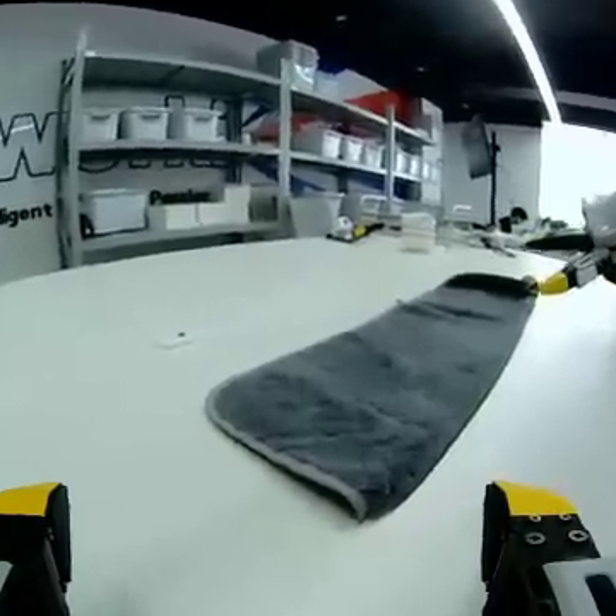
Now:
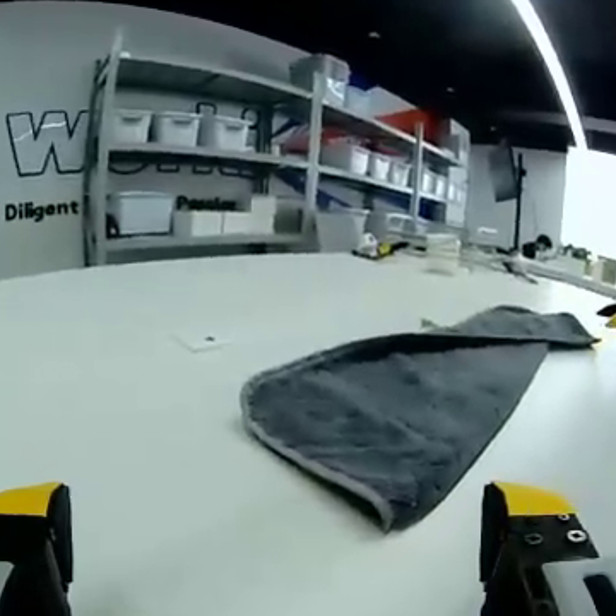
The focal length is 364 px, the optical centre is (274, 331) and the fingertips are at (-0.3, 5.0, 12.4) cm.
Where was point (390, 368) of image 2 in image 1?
[363, 352]
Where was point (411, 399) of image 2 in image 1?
[384, 383]
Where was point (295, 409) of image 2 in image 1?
[265, 401]
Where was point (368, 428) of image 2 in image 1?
[340, 416]
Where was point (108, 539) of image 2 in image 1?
[100, 537]
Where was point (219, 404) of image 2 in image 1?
[193, 401]
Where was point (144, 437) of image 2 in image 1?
[120, 439]
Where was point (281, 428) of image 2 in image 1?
[251, 422]
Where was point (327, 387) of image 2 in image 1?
[298, 376]
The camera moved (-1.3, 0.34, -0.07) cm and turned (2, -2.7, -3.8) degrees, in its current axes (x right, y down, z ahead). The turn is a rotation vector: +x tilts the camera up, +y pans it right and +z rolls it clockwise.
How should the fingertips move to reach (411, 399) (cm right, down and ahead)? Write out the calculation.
In image 1: (384, 383)
Lens distortion: too large to triangulate
Estimated depth ≈ 29.6 cm
Right of the camera ≈ 11.9 cm
Down from the camera ≈ 5.9 cm
From the fingertips = (right, down, depth) - fingertips = (11.9, 5.9, 29.6) - (-0.3, 5.0, 12.4) = (12.2, 0.9, 17.2) cm
Is that point where the fingertips would close? no
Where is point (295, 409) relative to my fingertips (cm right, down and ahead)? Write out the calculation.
In image 1: (265, 401)
Lens distortion: small
Without the rotation = (265, 401) rotated by (-2, 2.7, 3.8) degrees = (277, 414)
Parallax in x = 277 - 295 = -18 px
Pixels from centre = 277 - 274 = 3 px
Depth = (focal length · move right - pixels from centre · move ahead) / parallax = (364 · (-1.3) - 3 · (-0.07)) / (-18) = (-473.2 - (-0.21)) / (-18) = -472.99 / (-18) = 26.3 cm
Right of the camera ≈ 1.5 cm
Down from the camera ≈ 5.8 cm
From the fingertips = (right, down, depth) - fingertips = (1.5, 5.8, 26.3) - (-0.3, 5.0, 12.4) = (1.8, 0.8, 13.9) cm
Is that point where the fingertips would close? no
